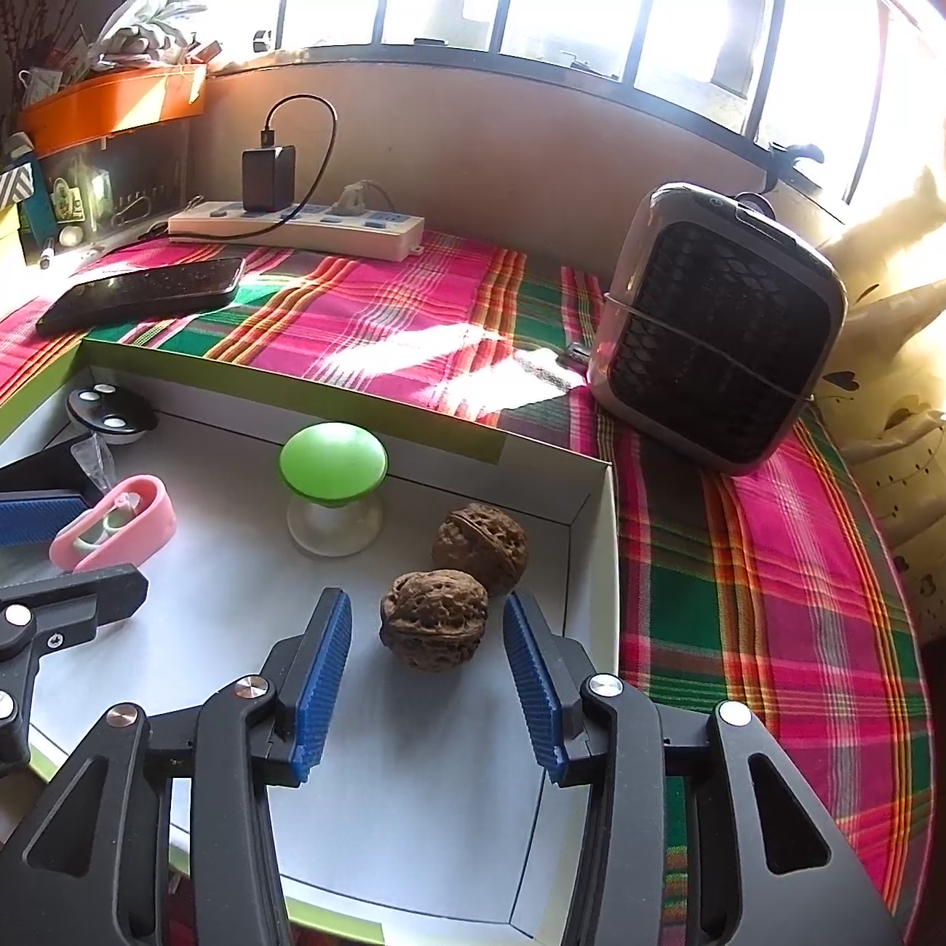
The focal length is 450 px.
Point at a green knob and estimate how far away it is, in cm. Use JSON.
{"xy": [331, 464], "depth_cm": 13.2}
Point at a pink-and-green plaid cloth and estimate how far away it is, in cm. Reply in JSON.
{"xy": [760, 589], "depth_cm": 16.2}
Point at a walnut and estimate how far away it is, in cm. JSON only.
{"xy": [432, 612], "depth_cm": 11.0}
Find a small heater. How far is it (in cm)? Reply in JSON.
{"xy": [723, 313], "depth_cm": 15.7}
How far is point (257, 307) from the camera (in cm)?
26.0
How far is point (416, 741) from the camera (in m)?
0.110
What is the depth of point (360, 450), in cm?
13.7
